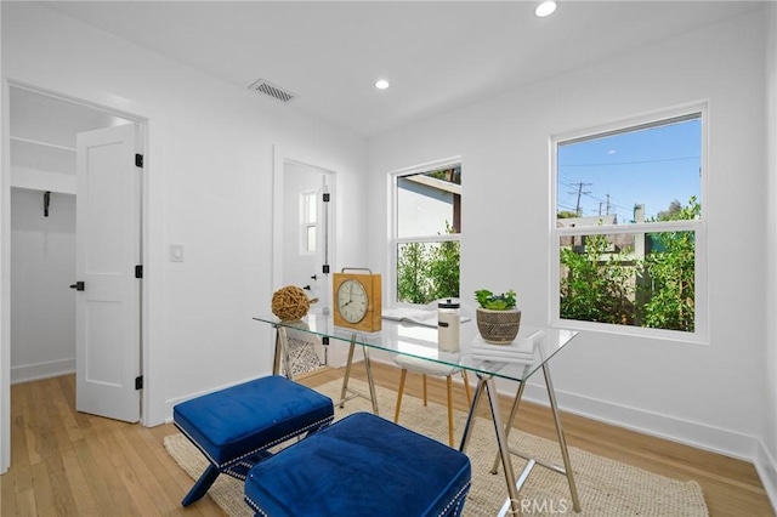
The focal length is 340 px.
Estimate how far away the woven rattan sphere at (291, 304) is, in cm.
178.4
